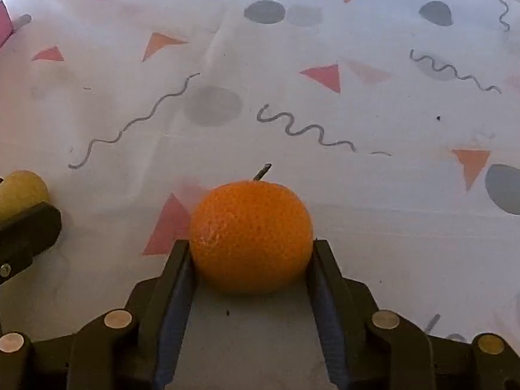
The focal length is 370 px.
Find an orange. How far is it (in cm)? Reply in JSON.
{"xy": [250, 230], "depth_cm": 10.1}
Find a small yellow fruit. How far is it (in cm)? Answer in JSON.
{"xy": [22, 189], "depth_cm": 12.7}
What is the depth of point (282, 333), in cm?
10.7
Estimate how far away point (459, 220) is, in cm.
13.4
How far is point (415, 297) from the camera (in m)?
0.113
